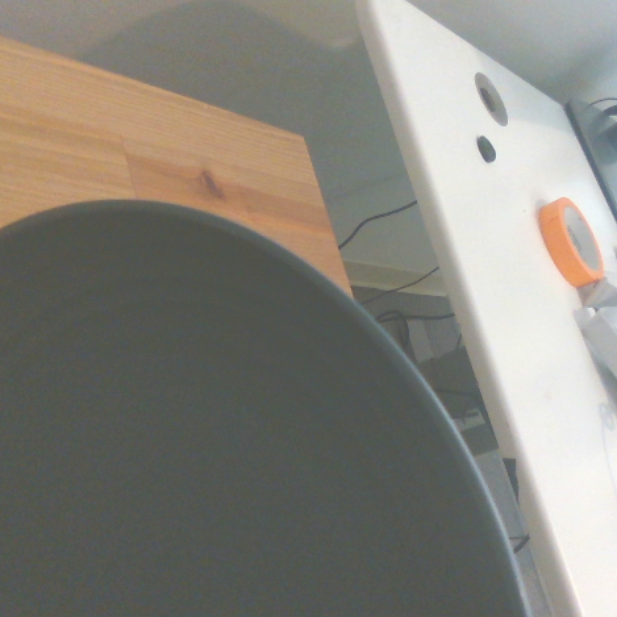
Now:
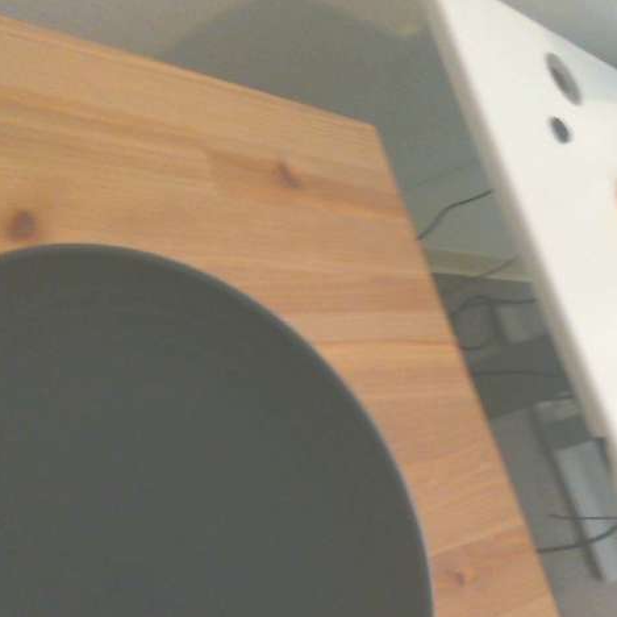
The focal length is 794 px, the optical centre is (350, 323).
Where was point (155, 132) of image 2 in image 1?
[73, 133]
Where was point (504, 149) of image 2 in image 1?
[430, 166]
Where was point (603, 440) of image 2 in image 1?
[512, 461]
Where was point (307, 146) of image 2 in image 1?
[233, 155]
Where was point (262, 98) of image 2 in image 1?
[188, 102]
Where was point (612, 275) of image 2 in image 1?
[526, 295]
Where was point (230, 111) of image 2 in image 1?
[154, 114]
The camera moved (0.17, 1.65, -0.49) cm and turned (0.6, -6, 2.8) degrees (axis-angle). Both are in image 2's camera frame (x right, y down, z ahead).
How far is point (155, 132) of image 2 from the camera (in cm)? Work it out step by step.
Same point in image 1: (73, 133)
Lens distortion: small
Without the rotation = (73, 133) rotated by (-0.6, 6, -2.8) degrees = (155, 159)
Disparity in y = 159 - 132 = 27 px
Pixels from centre = 159 - 323 = -164 px
Depth = (focal length * move down - pixels from centre * move ahead) / disparity = (794 * 1.65 - (-164) * (-0.49)) / 27 = (1310.1 - 80.36) / 27 = 1229.74 / 27 = 45.5 cm
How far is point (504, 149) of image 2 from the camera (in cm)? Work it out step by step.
Same point in image 1: (430, 166)
Lens distortion: small
Without the rotation = (430, 166) rotated by (-0.6, 6, -2.8) degrees = (507, 166)
Disparity in y = 166 - 149 = 17 px
Pixels from centre = 166 - 323 = -157 px
Depth = (focal length * move down - pixels from centre * move ahead) / disparity = (794 * 1.65 - (-157) * (-0.49)) / 17 = (1310.1 - 76.93) / 17 = 1233.17 / 17 = 72.5 cm
